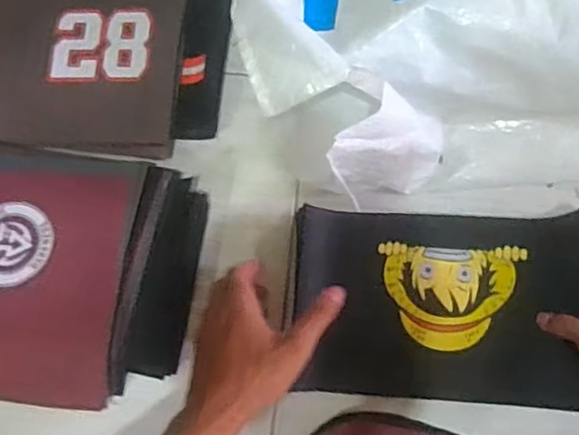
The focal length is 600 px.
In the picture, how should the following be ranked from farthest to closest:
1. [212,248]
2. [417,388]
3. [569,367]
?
[212,248] → [417,388] → [569,367]

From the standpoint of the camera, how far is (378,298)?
1.854ft

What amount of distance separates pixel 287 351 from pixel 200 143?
268mm

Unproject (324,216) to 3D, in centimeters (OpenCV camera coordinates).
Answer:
(3.4, -0.2, 55.3)

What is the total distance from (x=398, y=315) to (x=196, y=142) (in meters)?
0.273

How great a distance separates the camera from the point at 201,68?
24.22 inches

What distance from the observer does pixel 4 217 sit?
60.1cm

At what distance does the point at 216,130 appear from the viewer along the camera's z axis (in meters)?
0.630

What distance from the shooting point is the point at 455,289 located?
0.553 m

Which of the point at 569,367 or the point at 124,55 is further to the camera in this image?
the point at 124,55

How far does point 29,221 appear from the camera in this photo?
1.957 ft

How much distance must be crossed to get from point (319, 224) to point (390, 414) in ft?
0.613

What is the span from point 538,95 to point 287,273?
292 mm

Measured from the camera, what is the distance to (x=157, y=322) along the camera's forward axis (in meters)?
0.579

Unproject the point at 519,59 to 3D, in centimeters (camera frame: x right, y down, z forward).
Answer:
(20.2, -13.8, 50.5)

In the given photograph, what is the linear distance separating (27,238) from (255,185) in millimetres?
216

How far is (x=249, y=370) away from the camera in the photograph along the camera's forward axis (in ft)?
1.475

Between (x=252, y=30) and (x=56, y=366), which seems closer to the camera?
(x=252, y=30)

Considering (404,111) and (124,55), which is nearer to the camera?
(404,111)

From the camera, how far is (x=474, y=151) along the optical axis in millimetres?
576

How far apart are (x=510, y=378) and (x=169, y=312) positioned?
316 mm

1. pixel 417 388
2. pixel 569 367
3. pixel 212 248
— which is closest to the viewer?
pixel 569 367

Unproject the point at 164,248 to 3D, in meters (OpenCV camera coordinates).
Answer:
(-0.116, 0.029, 0.591)
